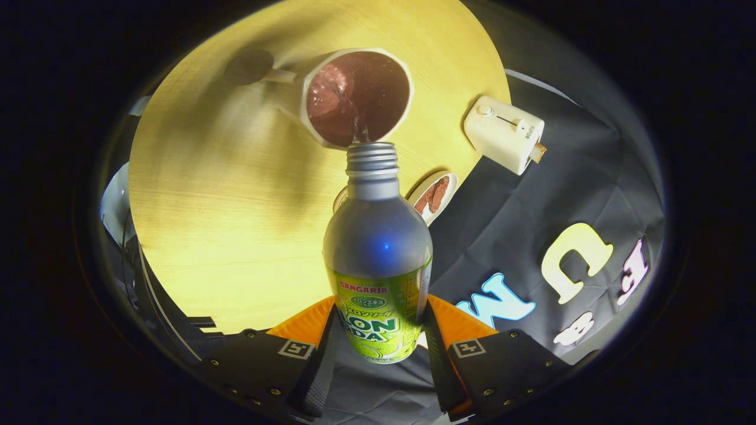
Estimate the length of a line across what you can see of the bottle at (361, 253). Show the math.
Real size ≈ 5.7 cm
Edges: (323, 253), (432, 253)
Apparent size = 432 - 323 = 109 px
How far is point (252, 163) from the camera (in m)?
0.186
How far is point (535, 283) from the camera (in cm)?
54.0
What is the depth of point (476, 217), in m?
0.680
